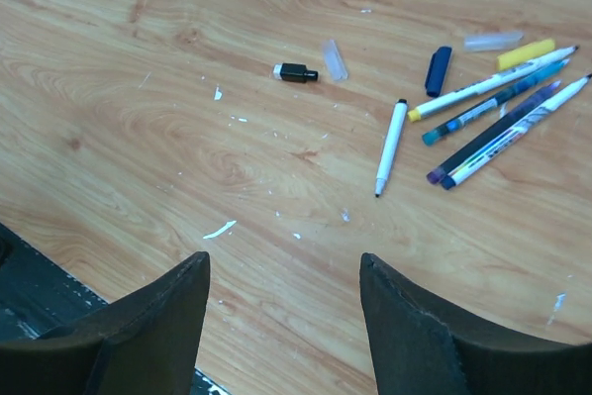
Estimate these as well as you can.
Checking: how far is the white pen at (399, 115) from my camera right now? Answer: about 313 millimeters
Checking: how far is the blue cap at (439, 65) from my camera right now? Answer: about 311 millimeters
